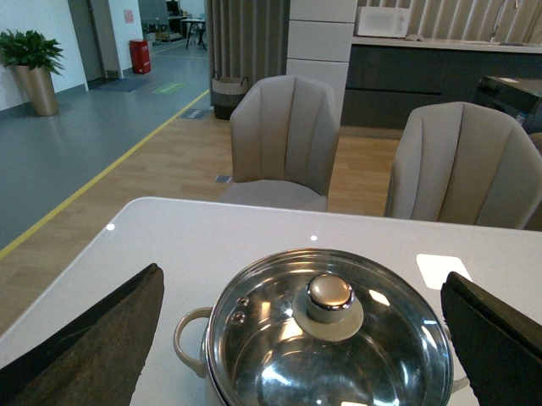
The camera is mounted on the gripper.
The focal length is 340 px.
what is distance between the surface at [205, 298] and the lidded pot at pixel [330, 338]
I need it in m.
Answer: Somewhere around 0.299 m.
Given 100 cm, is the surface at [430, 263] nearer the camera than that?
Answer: yes
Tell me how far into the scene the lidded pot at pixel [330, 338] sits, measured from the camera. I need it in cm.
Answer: 32.5 cm, roughly.
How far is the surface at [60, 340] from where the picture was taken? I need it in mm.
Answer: Roughly 67 mm.
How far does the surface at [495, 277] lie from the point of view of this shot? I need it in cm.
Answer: The depth is 64.4 cm.
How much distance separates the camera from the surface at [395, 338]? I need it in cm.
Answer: 37.3 cm from the camera.
